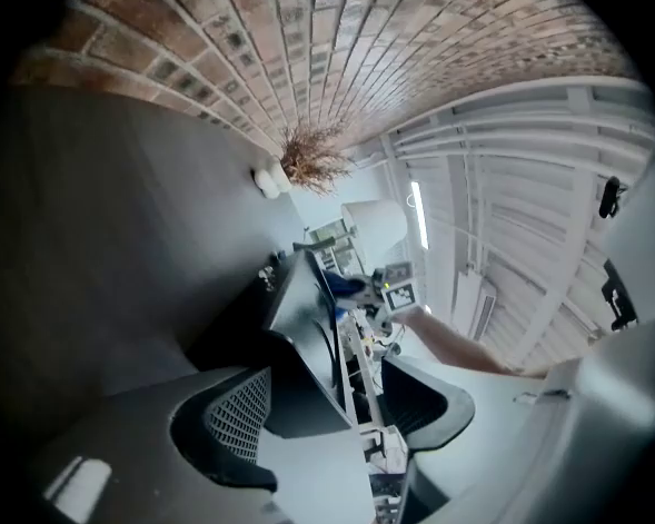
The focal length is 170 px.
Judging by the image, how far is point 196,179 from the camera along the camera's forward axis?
6.84 inches

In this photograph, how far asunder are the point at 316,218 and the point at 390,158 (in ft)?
6.435

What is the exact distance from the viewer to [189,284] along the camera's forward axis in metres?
0.125

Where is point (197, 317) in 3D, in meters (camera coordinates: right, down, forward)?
(-0.114, 0.048, 0.119)

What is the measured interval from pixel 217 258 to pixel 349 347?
6.431ft

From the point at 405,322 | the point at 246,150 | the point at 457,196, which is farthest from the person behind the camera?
the point at 457,196

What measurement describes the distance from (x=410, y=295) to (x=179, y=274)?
0.343m

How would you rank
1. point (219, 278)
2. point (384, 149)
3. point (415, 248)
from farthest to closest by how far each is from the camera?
1. point (415, 248)
2. point (384, 149)
3. point (219, 278)

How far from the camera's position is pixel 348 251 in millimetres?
4169

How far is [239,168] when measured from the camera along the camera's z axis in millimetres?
335

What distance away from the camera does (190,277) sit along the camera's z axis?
129 millimetres

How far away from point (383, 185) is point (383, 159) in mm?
644

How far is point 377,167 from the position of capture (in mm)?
3346

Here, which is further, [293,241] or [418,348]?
[418,348]

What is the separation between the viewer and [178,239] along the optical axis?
126 mm

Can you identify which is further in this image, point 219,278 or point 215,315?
point 219,278

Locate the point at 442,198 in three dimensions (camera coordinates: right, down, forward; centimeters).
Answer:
(192.8, -108.5, 247.2)

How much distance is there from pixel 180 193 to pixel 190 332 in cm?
14.8

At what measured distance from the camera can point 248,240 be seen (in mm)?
271

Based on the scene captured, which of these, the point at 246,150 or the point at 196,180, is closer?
the point at 196,180

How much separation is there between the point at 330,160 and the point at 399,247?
4.037 meters

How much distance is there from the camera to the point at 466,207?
201.8 centimetres

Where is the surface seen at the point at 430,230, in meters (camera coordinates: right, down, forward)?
(2.052, -0.635, 3.058)
